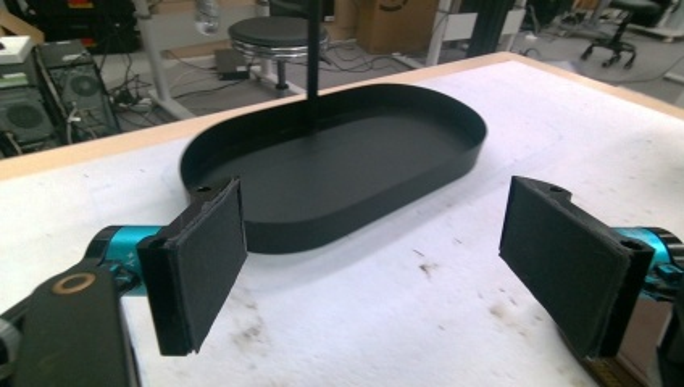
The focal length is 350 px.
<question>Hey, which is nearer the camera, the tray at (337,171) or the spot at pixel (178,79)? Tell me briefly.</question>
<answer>That would be the tray at (337,171).</answer>
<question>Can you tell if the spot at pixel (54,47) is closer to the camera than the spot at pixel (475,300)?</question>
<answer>No</answer>
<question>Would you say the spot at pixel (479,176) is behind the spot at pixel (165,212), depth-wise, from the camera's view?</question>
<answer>Yes</answer>
